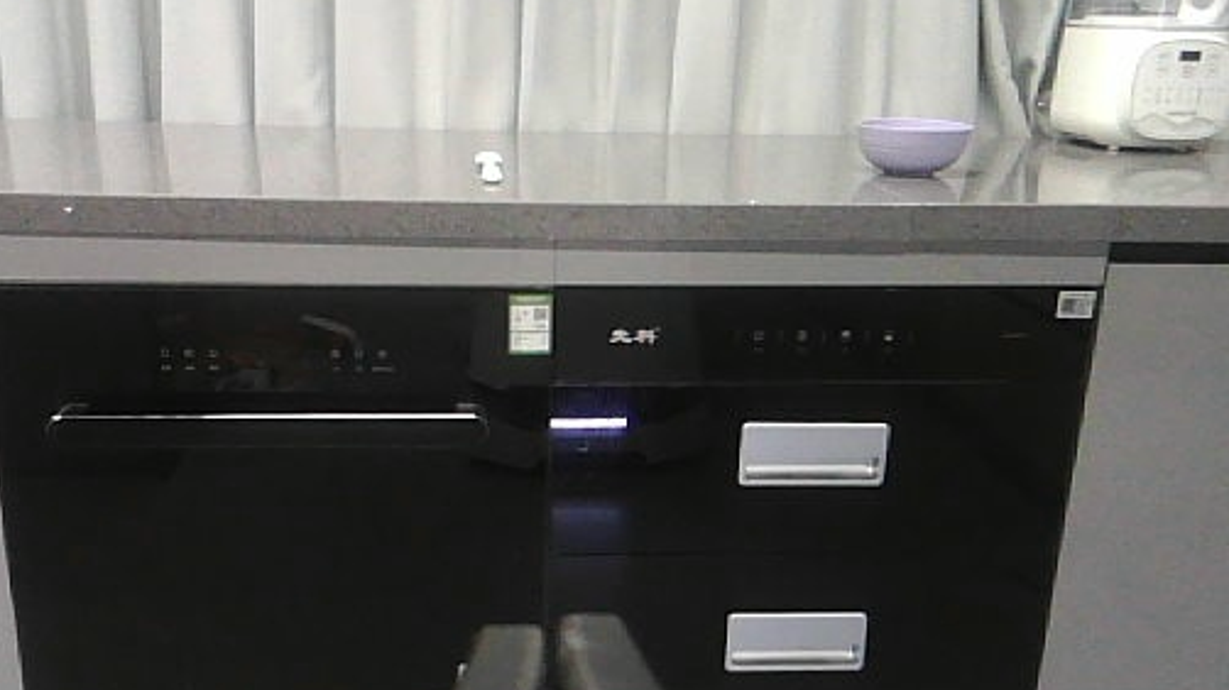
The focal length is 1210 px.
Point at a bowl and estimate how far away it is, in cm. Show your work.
Position in the image: (897, 143)
Edges: (860, 146), (965, 146)
Span in the image = 965 - 860 = 105 px
True span ≈ 11.5 cm
Depth = focal length × true span / span in the image = 1210 × 11.5 / 105 = 132.5 cm
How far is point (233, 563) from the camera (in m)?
1.33
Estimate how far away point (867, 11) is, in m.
1.80
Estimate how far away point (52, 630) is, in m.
1.34
